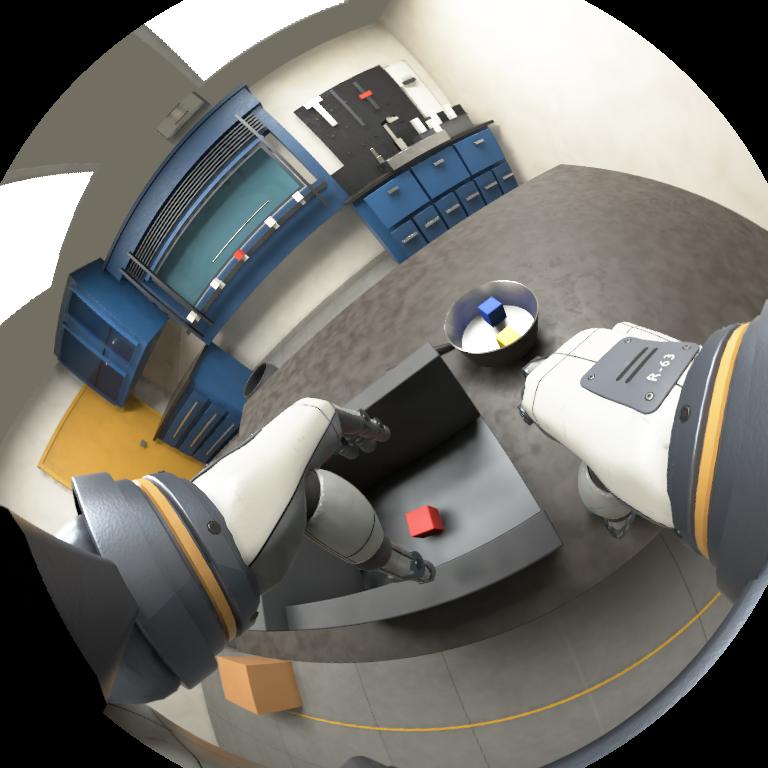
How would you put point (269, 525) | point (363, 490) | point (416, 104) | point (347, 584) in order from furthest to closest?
point (416, 104)
point (363, 490)
point (347, 584)
point (269, 525)

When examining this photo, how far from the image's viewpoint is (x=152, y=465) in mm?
2452

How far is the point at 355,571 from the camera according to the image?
1.039 ft

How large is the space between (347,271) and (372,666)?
12.481 ft

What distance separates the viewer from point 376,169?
2230mm

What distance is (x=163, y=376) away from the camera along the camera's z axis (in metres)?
3.241

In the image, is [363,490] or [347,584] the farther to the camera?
[363,490]

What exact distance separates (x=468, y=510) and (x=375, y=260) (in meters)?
3.367

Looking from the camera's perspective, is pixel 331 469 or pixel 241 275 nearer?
pixel 331 469

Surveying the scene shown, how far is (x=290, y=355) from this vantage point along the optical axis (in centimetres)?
322.1

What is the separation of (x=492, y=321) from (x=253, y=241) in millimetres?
2755

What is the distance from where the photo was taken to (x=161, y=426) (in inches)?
99.85

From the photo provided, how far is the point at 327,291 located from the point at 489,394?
329.2cm

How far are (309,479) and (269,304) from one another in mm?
3611

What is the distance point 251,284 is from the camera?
254.1 centimetres

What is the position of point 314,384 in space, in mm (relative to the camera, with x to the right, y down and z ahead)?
(-209, 2, 767)

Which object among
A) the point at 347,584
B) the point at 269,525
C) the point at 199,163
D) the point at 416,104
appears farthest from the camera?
the point at 416,104

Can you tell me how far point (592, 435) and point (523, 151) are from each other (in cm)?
351.5

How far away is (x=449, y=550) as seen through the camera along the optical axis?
10.96 inches

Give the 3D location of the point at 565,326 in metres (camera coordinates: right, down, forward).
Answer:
(0.319, -0.101, 0.375)

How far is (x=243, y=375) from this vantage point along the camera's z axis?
10.719 feet

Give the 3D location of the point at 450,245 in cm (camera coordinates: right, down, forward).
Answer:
(21.8, -45.5, 75.6)

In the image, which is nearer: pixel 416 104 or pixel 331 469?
pixel 331 469
